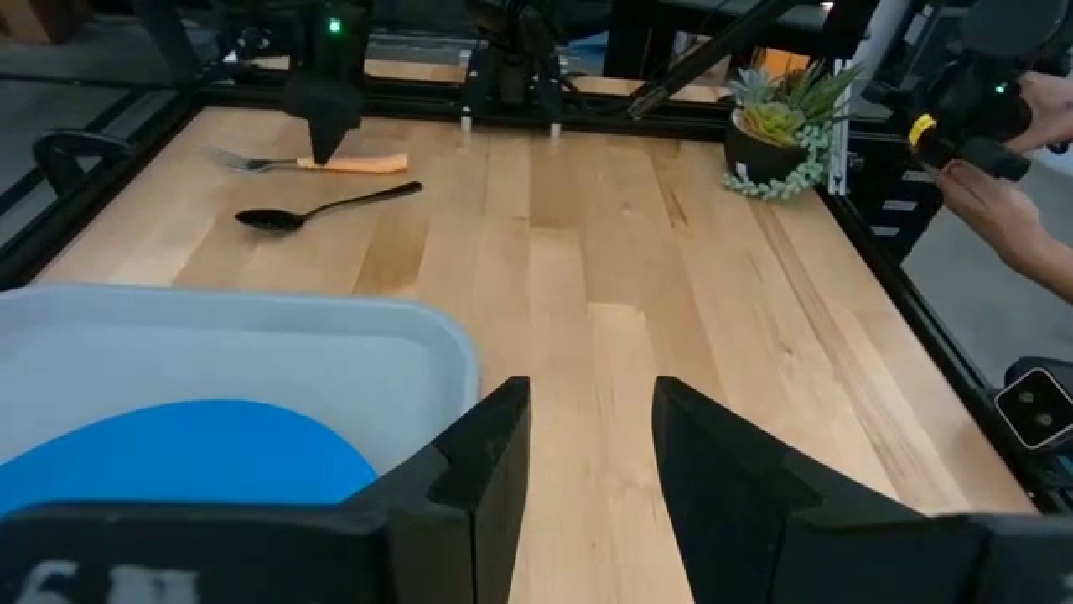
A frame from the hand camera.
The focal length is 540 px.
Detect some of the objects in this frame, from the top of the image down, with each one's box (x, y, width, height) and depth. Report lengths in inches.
- potted succulent plant: [724, 62, 136, 138]; 23.0 in
- black spoon: [235, 181, 187, 51]; 18.8 in
- gray plastic tray: [0, 285, 478, 190]; 15.0 in
- blue round plate: [0, 401, 376, 116]; 12.4 in

